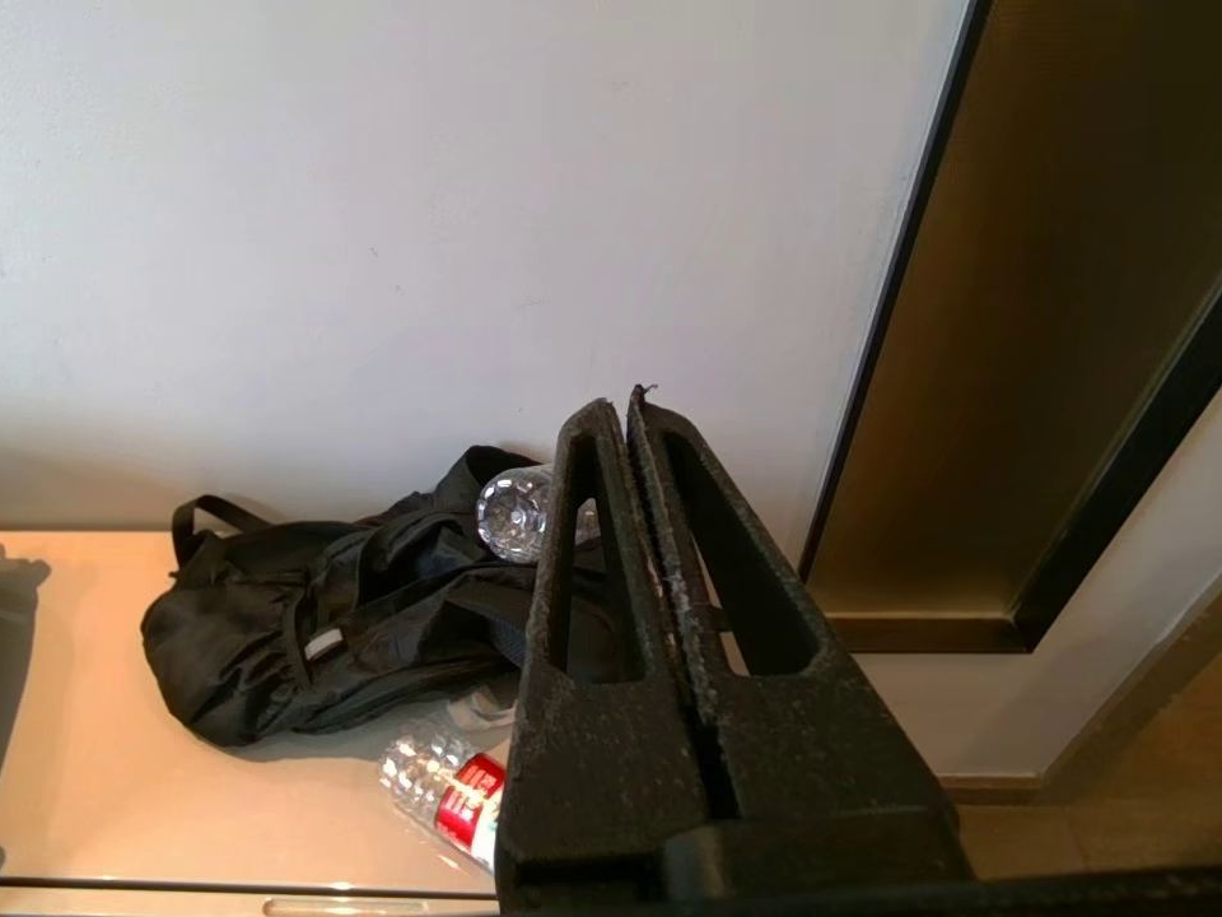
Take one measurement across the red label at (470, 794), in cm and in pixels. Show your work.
Physical size ≈ 6.7 cm
Opposite edges: (449, 839), (488, 757)
Size in pixels = sqrt((488 - 449)^2 + (839 - 757)^2) = 91 px
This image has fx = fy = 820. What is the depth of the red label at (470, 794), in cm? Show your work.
Depth = focal length * physical size / size in pixels = 820 * 6.7 / 91 = 60.4 cm
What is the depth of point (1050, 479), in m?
0.93
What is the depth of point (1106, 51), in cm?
55.7
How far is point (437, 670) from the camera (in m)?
0.65
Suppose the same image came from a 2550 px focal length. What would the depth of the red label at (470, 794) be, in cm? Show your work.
Depth = focal length * physical size / size in pixels = 2550 * 6.7 / 91 = 187.7 cm
